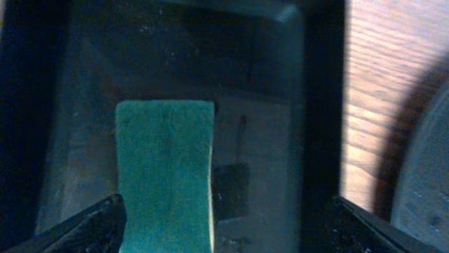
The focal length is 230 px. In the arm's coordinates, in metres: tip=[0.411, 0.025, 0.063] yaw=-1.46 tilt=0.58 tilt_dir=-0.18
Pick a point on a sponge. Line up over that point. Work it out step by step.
Sponge: pixel (165, 175)
Spot straight below the gripper: (211, 190)
Offset right in the image ≈ -0.027 m
Offset up in the image ≈ 0.010 m
Image right, in the arm's axes = (cos(yaw), sin(yaw)) = (cos(-1.46), sin(-1.46)) = (0.111, -0.994)
Image up, in the arm's axes = (-sin(yaw), cos(yaw)) = (0.994, 0.111)
Move = offset right × image right + offset up × image up = -0.027 × (0.111, -0.994) + 0.010 × (0.994, 0.111) = (0.007, 0.028) m
Goal = tip + move = (0.411, 0.025) + (0.007, 0.028) = (0.418, 0.053) m
Length of the move = √(0.007² + 0.028²) = 0.029 m
Already lined up (within 0.02 m)? 0.029 ≥ 0.02, so no
